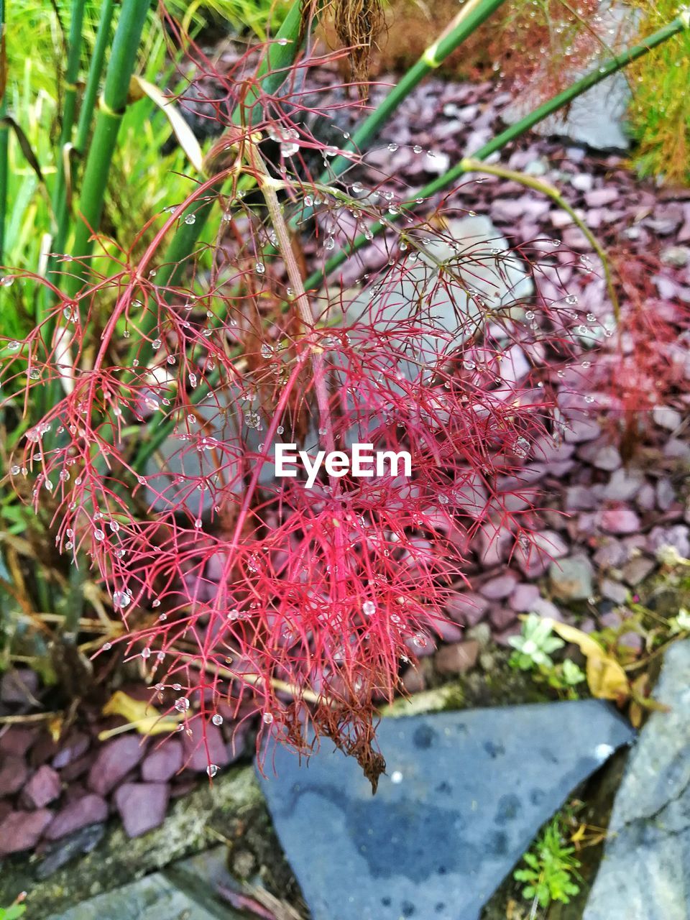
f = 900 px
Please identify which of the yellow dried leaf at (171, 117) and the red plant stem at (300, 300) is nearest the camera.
The red plant stem.

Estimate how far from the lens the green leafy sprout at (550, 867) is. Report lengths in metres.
0.474 meters.

